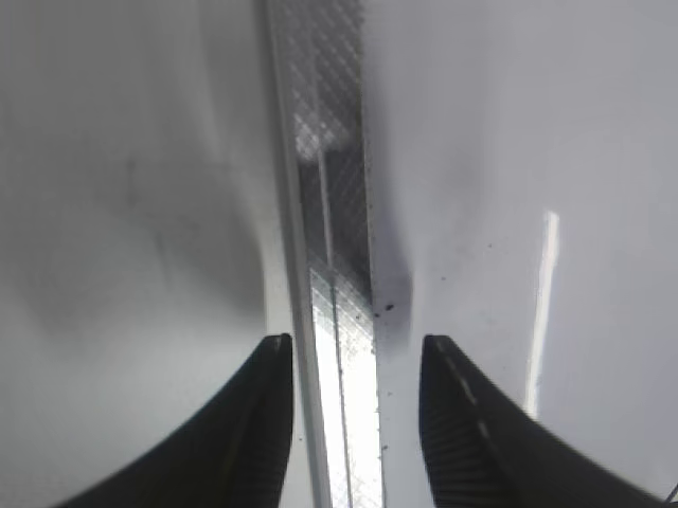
> From this vantage point, how far off is the spot at (163, 476)?
It's 0.068 m away.
> How far is the spot at (657, 74) from me, looking through this camera?
Its depth is about 0.141 m.
> Say whether the spot at (406, 308) sits closer to the lens than the spot at (253, 189) does. Answer yes or no.
no
> For the log: distance between the spot at (486, 149) and the spot at (460, 69)?
Approximately 0.024 m.
> Estimate how far the spot at (163, 476) lies from the spot at (563, 327) in the physical scene.
Looks like 0.134 m.
> Let me know the depth of the spot at (563, 327).
Roughly 0.165 m.
> I'd like to know the distance between the spot at (406, 308) and the spot at (657, 74).
About 0.092 m.
